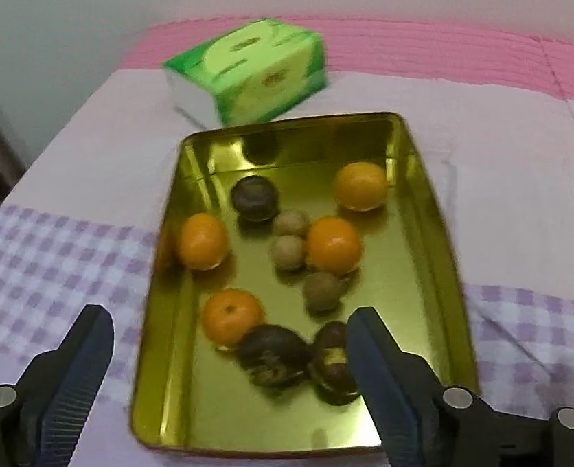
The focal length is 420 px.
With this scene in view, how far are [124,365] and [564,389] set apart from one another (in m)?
0.289

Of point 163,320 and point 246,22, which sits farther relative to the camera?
point 246,22

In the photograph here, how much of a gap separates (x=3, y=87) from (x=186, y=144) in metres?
0.838

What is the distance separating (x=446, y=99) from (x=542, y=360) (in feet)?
0.890

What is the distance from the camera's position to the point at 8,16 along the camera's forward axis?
637 millimetres

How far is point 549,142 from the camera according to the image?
1.122 ft

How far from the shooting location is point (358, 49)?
1.537 ft

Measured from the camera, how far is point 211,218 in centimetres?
29.0

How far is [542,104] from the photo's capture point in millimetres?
375

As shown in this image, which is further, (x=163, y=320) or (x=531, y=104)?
(x=531, y=104)

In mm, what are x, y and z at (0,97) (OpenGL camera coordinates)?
(-719, 340, -849)

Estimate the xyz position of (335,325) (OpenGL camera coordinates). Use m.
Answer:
(0.027, -0.050, -0.229)

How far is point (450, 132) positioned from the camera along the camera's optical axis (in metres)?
0.363

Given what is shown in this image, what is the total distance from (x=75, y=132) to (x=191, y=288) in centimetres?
27.7

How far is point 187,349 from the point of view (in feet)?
0.864

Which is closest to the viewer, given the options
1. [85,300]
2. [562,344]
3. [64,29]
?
[562,344]

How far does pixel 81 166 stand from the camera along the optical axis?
0.394 metres

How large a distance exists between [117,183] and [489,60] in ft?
1.427

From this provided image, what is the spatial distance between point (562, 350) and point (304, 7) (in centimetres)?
52.2

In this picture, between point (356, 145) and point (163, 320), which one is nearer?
point (163, 320)

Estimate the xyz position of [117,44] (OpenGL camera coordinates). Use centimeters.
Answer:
(-29.9, 33.8, -65.9)

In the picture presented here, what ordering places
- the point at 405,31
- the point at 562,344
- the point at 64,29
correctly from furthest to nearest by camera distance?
the point at 64,29 > the point at 405,31 > the point at 562,344

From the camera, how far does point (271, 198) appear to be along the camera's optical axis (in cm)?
31.3
